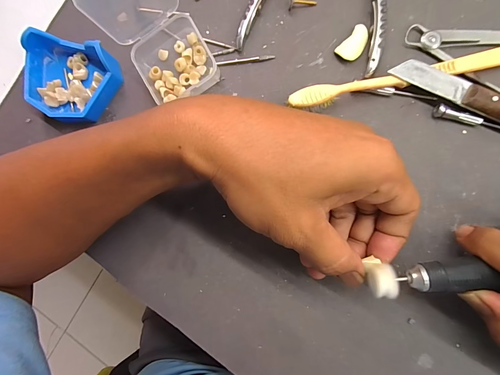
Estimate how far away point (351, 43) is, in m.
0.204
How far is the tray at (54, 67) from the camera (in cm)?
23.3
